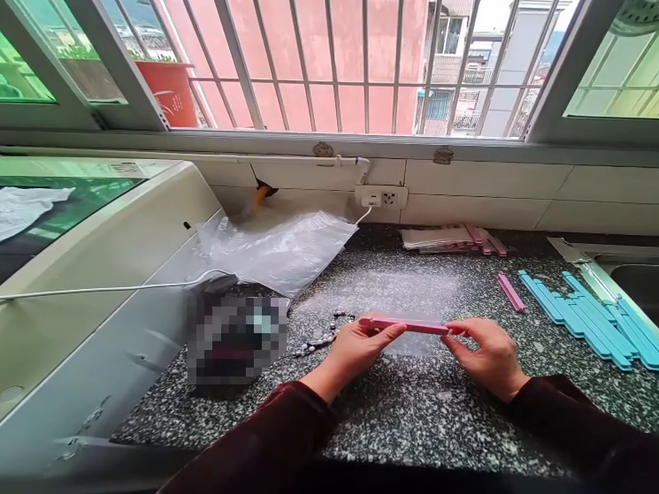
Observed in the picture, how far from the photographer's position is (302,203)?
69.8 cm

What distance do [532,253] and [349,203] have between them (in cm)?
43.3

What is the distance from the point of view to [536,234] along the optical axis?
1.996 feet

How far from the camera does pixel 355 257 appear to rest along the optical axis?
58.6cm

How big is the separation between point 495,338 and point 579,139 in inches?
22.31

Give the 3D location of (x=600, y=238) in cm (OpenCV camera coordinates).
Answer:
(65.0, -3.3, 57.4)

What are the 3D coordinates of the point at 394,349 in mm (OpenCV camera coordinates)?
(93, 194, 370)

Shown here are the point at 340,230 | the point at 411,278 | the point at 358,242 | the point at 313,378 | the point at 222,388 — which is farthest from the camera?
the point at 358,242

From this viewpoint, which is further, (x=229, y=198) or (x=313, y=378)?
(x=229, y=198)

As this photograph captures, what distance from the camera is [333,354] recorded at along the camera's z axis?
308mm

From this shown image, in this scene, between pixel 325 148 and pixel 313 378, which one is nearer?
pixel 313 378

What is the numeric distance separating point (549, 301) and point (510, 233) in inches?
11.10

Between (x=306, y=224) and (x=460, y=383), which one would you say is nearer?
(x=460, y=383)

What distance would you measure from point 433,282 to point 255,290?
0.326m

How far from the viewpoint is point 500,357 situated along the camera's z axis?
26.8 cm

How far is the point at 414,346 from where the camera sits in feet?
1.217

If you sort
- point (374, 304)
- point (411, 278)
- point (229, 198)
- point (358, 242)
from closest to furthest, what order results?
1. point (374, 304)
2. point (411, 278)
3. point (358, 242)
4. point (229, 198)

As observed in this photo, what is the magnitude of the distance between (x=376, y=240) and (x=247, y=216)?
0.995 ft

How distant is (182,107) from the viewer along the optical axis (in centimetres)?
110.3

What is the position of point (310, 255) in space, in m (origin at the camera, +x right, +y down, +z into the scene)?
(-0.031, 0.022, 0.526)

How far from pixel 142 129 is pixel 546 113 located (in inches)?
32.05

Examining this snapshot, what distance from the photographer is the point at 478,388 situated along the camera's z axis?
0.982ft

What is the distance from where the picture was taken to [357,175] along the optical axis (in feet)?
1.995
